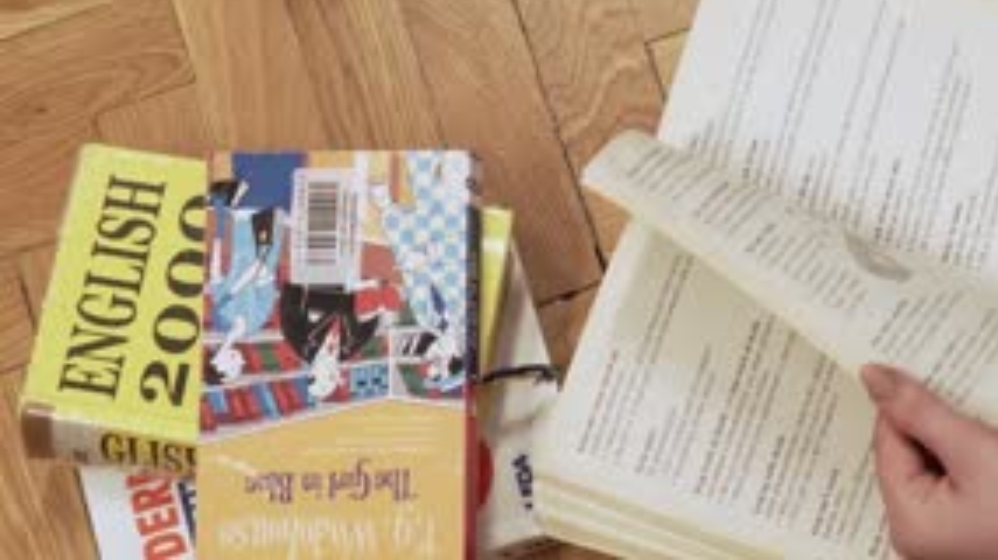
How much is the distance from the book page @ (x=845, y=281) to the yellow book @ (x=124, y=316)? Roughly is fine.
12 inches
